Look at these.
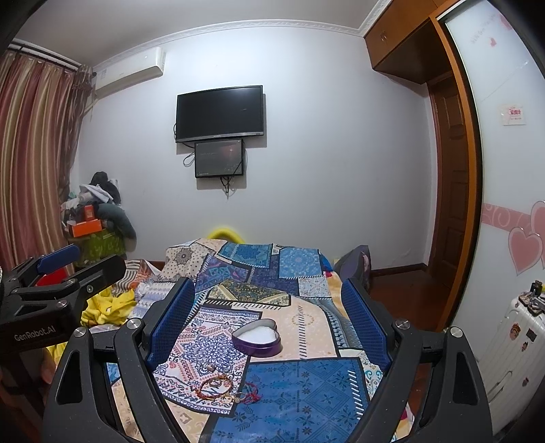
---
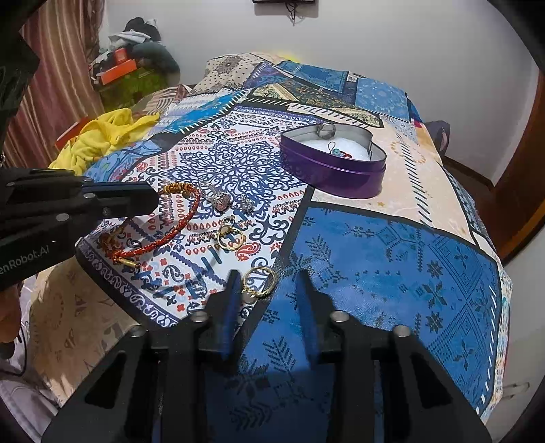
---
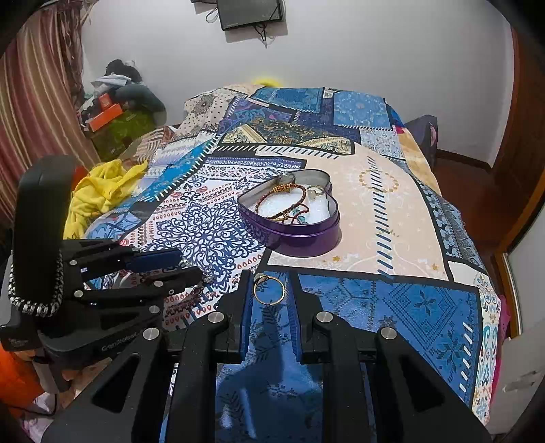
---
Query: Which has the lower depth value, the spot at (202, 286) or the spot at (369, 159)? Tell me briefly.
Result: It's the spot at (202, 286).
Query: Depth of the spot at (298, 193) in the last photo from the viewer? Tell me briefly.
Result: Estimated at 0.23 metres.
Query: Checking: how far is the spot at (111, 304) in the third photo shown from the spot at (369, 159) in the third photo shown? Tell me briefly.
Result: approx 0.35 metres
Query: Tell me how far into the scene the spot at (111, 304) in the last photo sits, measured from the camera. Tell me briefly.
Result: Looks like 0.10 metres.
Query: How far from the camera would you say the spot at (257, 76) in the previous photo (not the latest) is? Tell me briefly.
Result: Looks like 0.50 metres.
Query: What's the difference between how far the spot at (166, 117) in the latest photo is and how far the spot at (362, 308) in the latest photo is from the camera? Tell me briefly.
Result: Roughly 1.41 metres farther from the camera.
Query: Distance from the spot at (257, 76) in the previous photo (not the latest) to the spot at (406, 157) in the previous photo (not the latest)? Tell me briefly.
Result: Approximately 0.50 metres.
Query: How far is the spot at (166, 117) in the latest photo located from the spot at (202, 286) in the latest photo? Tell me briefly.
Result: It comes to 1.88 metres.
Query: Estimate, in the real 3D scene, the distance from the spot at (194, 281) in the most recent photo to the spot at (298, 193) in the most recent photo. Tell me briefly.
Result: 0.14 metres or so.
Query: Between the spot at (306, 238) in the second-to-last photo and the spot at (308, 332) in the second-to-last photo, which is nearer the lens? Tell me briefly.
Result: the spot at (308, 332) in the second-to-last photo
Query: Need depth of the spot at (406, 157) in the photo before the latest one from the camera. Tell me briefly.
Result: I'd say 0.21 metres.
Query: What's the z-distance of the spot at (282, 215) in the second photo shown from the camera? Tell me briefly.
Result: About 0.16 metres from the camera.
